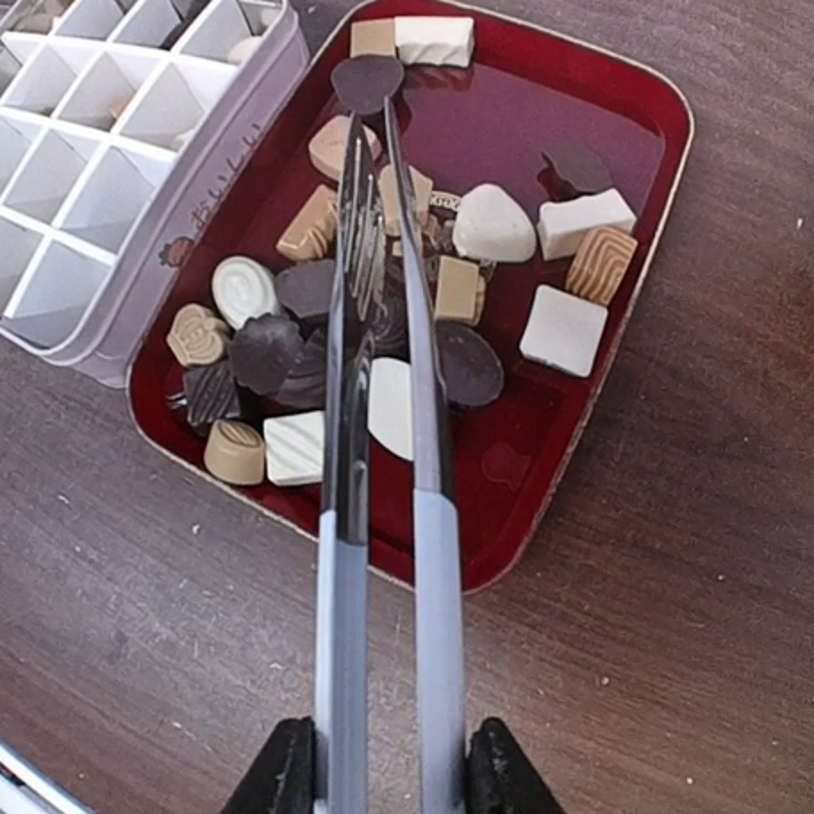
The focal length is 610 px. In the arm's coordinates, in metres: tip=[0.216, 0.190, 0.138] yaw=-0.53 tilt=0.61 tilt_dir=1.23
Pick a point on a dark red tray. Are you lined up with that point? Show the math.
Dark red tray: at (516, 470)
Spot straight below the gripper: (391, 744)
Error right in the image: about 0.032 m
Error up in the image: about 0.058 m
Image right, in the arm's axes = (cos(yaw), sin(yaw)) = (cos(-0.53), sin(-0.53)) = (0.863, -0.506)
Image up, in the arm's axes = (-sin(yaw), cos(yaw)) = (0.506, 0.863)
Move = error right * image right + error up * image up = 0.032 * (0.863, -0.506) + 0.058 * (0.506, 0.863) = (0.057, 0.034) m
Goal = tip + move = (0.216, 0.190) + (0.057, 0.034) = (0.273, 0.224) m
Length of the move = sqrt(0.057^2 + 0.034^2) = 0.066 m
Lined up (within 0.02 m)? 0.066 >= 0.02, so no
